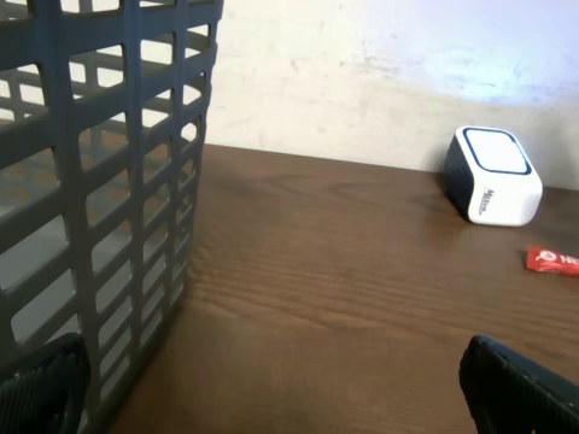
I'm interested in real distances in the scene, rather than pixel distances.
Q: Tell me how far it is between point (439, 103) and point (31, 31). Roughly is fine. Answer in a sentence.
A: The real-world distance between point (439, 103) and point (31, 31) is approximately 22 in.
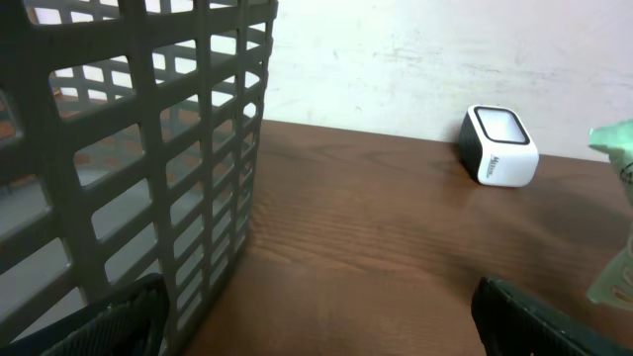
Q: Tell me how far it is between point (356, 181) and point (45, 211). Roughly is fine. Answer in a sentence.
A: The real-world distance between point (356, 181) and point (45, 211) is approximately 16 in.
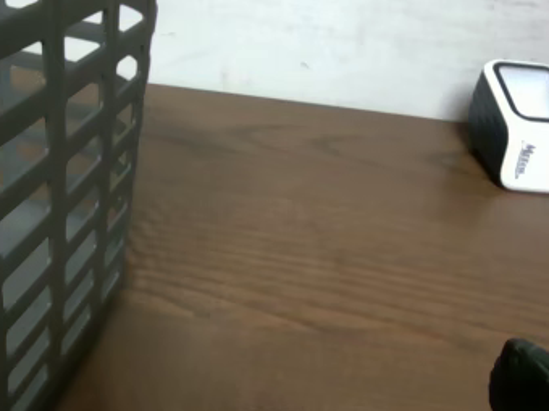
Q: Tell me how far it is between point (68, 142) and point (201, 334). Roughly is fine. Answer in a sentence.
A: The real-world distance between point (68, 142) and point (201, 334) is approximately 7 in.
